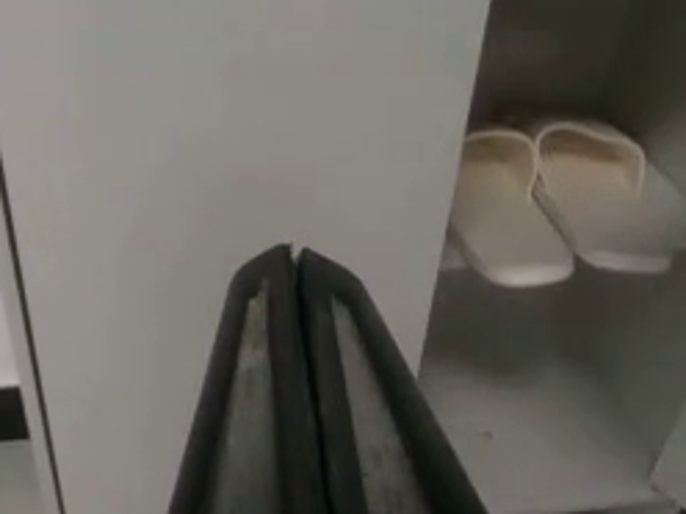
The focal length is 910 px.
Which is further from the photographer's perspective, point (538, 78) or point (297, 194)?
point (538, 78)

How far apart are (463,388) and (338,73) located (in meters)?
0.451

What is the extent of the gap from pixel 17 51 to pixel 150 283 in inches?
5.85

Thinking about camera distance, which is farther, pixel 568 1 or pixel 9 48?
pixel 568 1

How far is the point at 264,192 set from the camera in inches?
18.79

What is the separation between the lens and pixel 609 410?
2.735ft

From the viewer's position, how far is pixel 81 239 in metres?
0.459

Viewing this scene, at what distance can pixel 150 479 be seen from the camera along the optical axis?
1.924ft

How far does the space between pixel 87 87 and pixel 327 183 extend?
13.8cm

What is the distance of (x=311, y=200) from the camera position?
1.605 feet

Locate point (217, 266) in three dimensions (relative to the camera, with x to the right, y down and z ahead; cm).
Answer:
(-7.0, 0.5, 49.7)

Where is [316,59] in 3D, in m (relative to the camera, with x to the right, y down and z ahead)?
(-0.014, -0.094, 0.440)

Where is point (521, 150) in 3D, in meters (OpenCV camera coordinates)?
(0.128, -0.077, 0.697)

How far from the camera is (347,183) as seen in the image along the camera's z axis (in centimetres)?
49.0

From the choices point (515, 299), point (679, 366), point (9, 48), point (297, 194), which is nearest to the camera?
point (9, 48)

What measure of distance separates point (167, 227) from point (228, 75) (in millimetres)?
89

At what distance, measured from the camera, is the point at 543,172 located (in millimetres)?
703

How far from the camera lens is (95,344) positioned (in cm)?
50.3

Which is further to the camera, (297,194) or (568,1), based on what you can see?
(568,1)

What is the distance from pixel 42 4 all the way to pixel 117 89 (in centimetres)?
5.2

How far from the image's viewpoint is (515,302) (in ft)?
3.022

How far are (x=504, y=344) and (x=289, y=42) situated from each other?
51.6 centimetres

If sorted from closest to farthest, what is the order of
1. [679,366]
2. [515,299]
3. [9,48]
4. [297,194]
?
[9,48] < [297,194] < [679,366] < [515,299]
